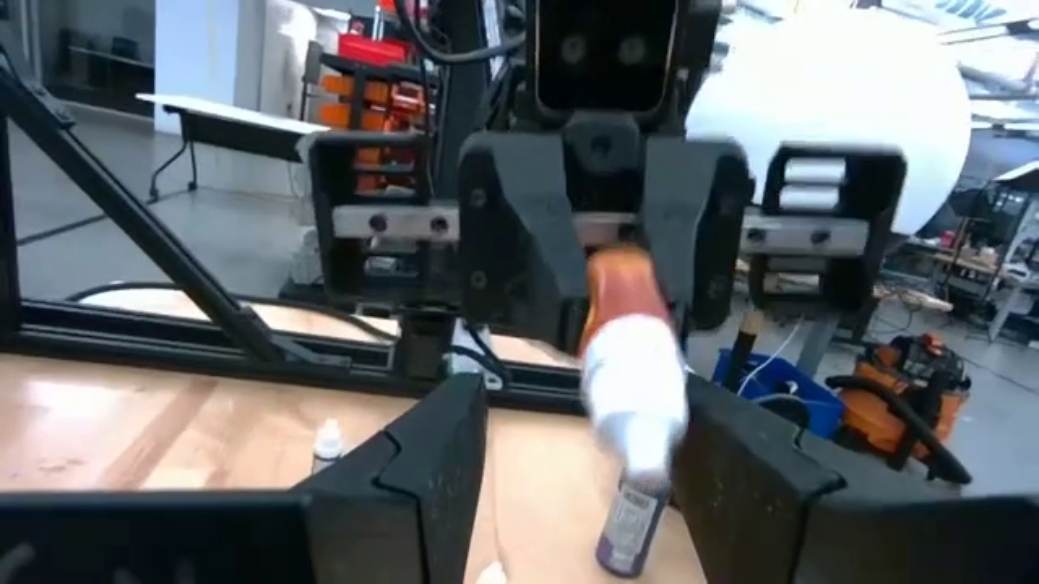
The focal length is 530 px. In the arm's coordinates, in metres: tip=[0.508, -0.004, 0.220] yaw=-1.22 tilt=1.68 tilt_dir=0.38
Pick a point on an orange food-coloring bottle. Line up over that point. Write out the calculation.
Orange food-coloring bottle: pixel (633, 364)
Where the gripper would land: (571, 384)
Offset right in the picture ≈ 0.005 m
Offset up in the picture ≈ -0.024 m, ignoring height (the point only appears above the landing spot because of the viewpoint)
Picture right, in the arm's axes = (cos(yaw), sin(yaw)) = (cos(-1.22), sin(-1.22)) = (0.344, -0.939)
Picture up, in the arm's axes = (-sin(yaw), cos(yaw)) = (0.939, 0.344)
Move = offset right × picture right + offset up × picture up = 0.005 × (0.344, -0.939) + (-0.024) × (0.939, 0.344) = (-0.021, -0.013) m
Goal = tip + move = (0.508, -0.004) + (-0.021, -0.013) = (0.487, -0.017) m
Distance to move = √((-0.021)² + (-0.013)²) = 0.025 m
Already lined up (within 0.02 m)? 0.025 ≥ 0.02, so no
